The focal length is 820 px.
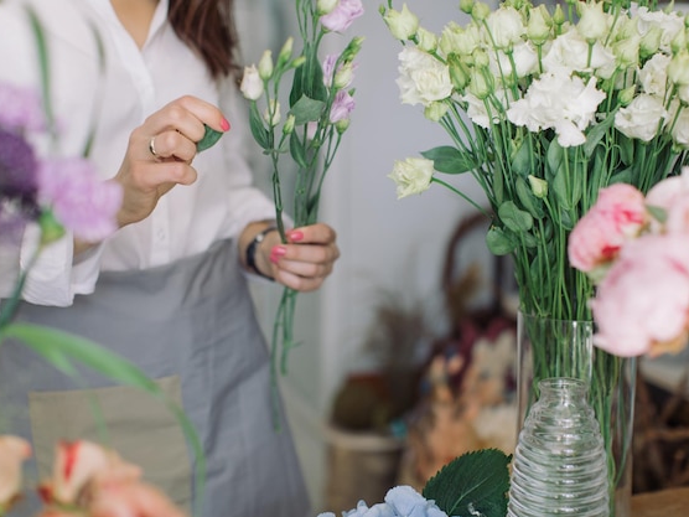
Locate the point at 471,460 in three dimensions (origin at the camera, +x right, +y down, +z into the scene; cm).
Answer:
(11, 17, 70)

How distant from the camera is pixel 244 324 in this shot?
1.19 meters

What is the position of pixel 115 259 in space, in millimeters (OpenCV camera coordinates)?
(-292, 2, 1050)

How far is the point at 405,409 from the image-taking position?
239 cm

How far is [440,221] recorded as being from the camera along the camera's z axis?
2.41m

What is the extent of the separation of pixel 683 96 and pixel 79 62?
64 centimetres

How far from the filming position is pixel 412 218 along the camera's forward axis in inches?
95.1

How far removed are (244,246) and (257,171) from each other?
58.4 inches

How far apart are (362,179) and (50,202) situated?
79.4 inches

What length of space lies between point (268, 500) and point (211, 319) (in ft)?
0.91

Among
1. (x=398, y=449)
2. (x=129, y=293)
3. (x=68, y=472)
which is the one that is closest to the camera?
(x=68, y=472)

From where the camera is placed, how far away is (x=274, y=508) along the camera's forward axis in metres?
1.20

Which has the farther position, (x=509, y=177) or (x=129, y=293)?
(x=129, y=293)

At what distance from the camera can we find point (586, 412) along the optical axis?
0.65 meters

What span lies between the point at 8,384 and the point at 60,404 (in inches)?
2.6

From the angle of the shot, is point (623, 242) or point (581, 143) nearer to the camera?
point (623, 242)

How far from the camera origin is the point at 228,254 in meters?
1.20

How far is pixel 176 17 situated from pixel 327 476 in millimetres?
1623

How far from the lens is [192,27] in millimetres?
1147

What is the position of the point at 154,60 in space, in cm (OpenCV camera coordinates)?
(-25, -26, 109)

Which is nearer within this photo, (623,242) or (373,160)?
(623,242)

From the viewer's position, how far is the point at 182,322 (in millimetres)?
1075

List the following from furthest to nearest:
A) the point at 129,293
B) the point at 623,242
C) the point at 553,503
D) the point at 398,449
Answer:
the point at 398,449
the point at 129,293
the point at 553,503
the point at 623,242
